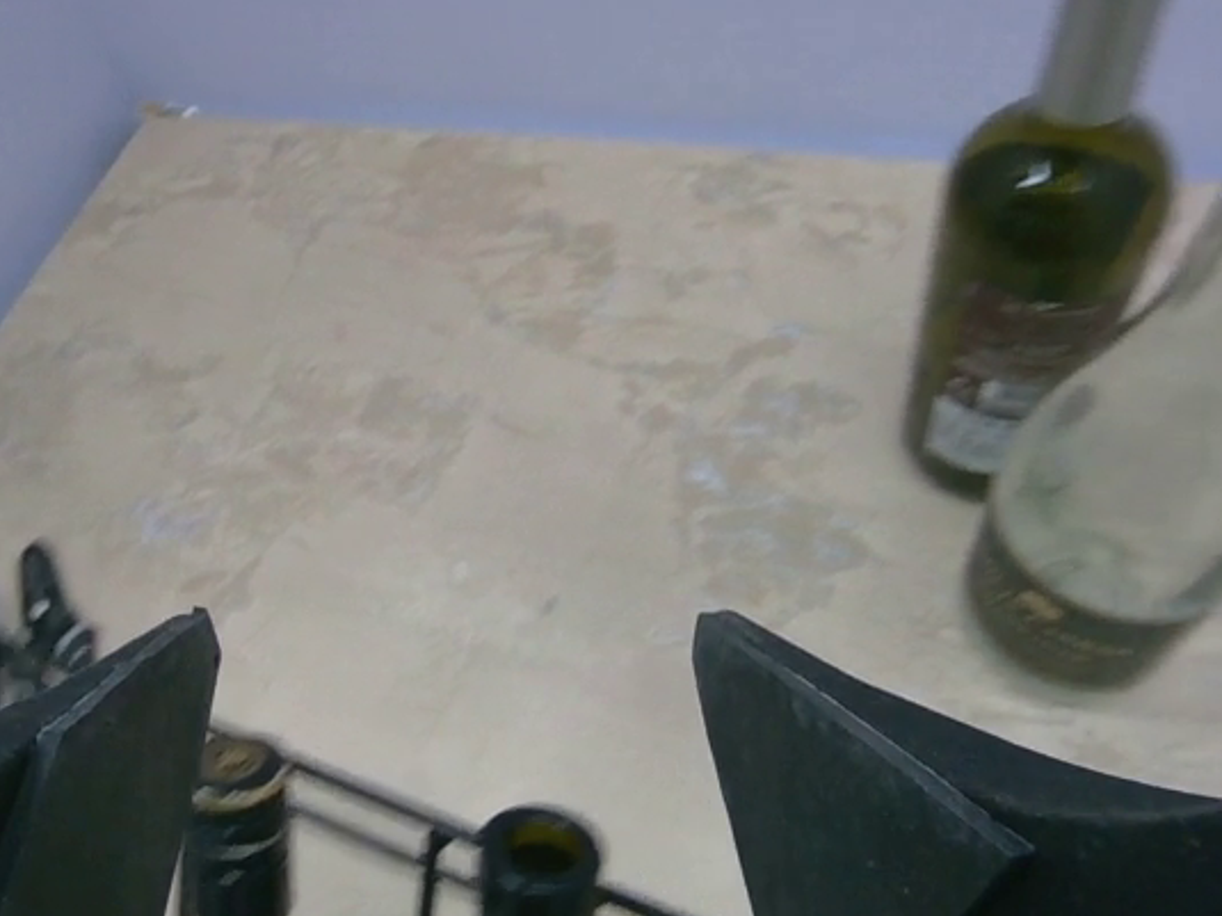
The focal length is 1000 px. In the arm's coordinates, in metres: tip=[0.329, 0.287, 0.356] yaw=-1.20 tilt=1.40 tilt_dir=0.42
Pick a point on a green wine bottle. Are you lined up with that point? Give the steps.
Green wine bottle: pixel (1038, 238)
Spot straight below the gripper: (587, 820)
Gap right in the picture ≈ 0.166 m
Gap up in the picture ≈ 0.185 m
Picture right, in the arm's axes = (cos(yaw), sin(yaw)) = (cos(-1.20), sin(-1.20)) = (0.362, -0.932)
Picture up, in the arm's axes = (-sin(yaw), cos(yaw)) = (0.932, 0.362)
Move = gap right × picture right + gap up × picture up = 0.166 × (0.362, -0.932) + 0.185 × (0.932, 0.362) = (0.233, -0.088) m
New position = tip + move = (0.329, 0.287) + (0.233, -0.088) = (0.562, 0.199) m
Length of the move = √(0.233² + (-0.088)²) = 0.249 m
Lined up (within 0.02 m)? 0.249 ≥ 0.02, so no
